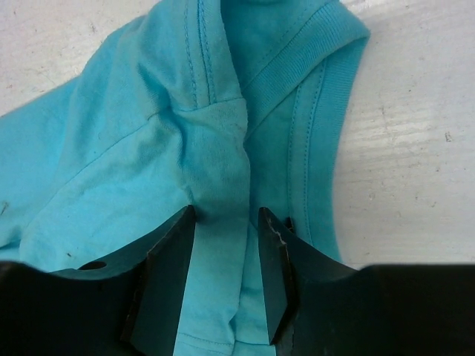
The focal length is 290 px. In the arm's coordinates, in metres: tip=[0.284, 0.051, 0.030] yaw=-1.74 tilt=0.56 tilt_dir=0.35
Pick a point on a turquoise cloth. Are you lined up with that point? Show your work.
Turquoise cloth: at (208, 105)
Spot straight below the gripper: (225, 214)
Offset right in the picture ≈ -0.002 m
Offset up in the picture ≈ 0.055 m
Picture right, in the arm's axes = (cos(yaw), sin(yaw)) = (cos(-1.74), sin(-1.74)) = (-0.168, -0.986)
Picture up, in the arm's axes = (-sin(yaw), cos(yaw)) = (0.986, -0.168)
Move = offset right × picture right + offset up × picture up = -0.002 × (-0.168, -0.986) + 0.055 × (0.986, -0.168) = (0.055, -0.007) m
Target = tip + move = (0.284, 0.051) + (0.055, -0.007) = (0.339, 0.044) m
Distance to move = √(0.055² + (-0.007)²) = 0.055 m
Lined up (within 0.02 m)? 0.055 ≥ 0.02, so no
